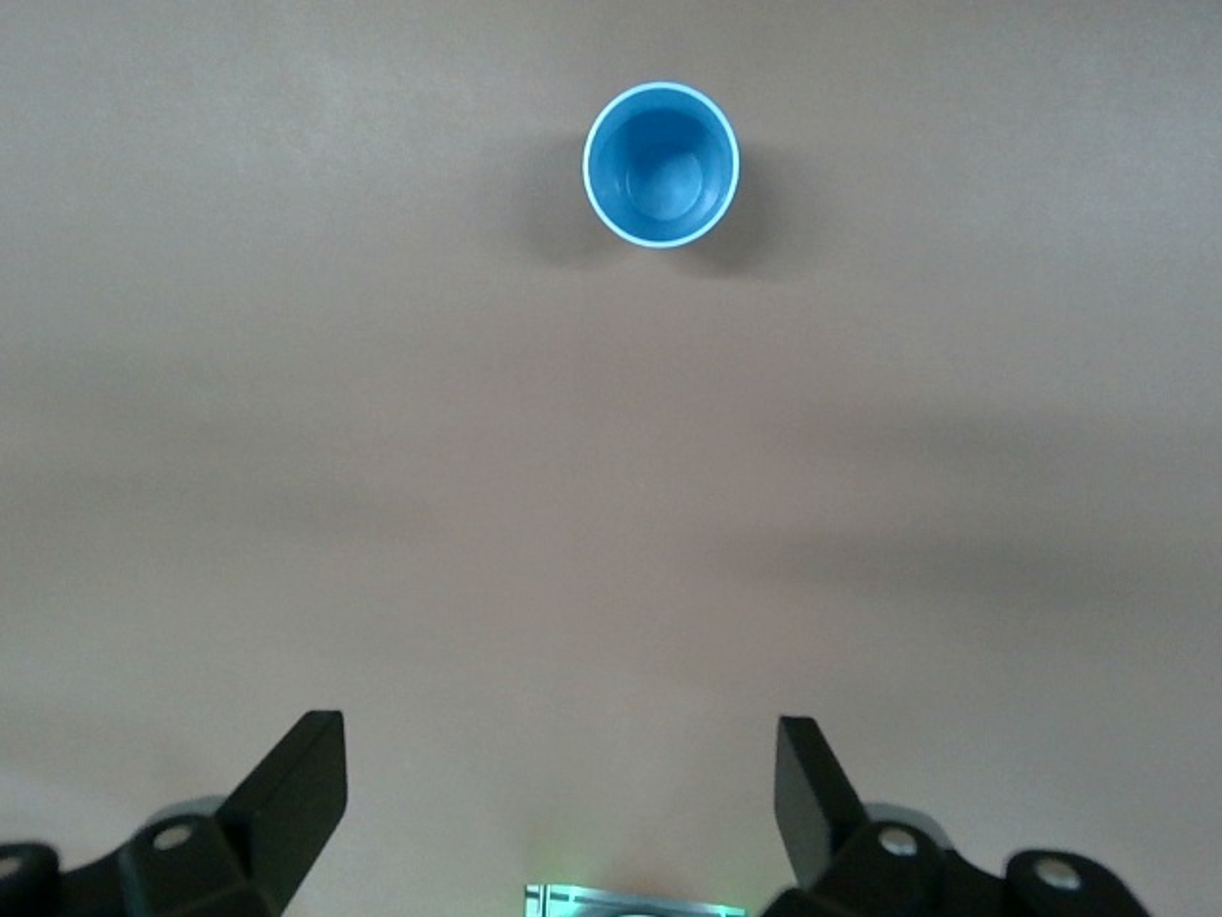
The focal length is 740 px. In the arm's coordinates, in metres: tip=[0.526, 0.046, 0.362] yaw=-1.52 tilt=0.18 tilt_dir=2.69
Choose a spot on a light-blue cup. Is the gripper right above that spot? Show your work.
Light-blue cup: at (659, 163)
Going straight down, the gripper lands at: (640, 406)
Offset right in the image ≈ 0.013 m
Offset up in the image ≈ 0.157 m
Image right, in the arm's axes = (cos(yaw), sin(yaw)) = (cos(-1.52), sin(-1.52)) = (0.051, -0.999)
Image up, in the arm's axes = (-sin(yaw), cos(yaw)) = (0.999, 0.051)
Move = offset right × image right + offset up × image up = 0.013 × (0.051, -0.999) + 0.157 × (0.999, 0.051) = (0.158, -0.005) m
Goal = tip + move = (0.526, 0.046) + (0.158, -0.005) = (0.684, 0.041) m
Distance to move = √(0.158² + (-0.005)²) = 0.158 m
Lined up (within 0.02 m)? 0.158 ≥ 0.02, so no
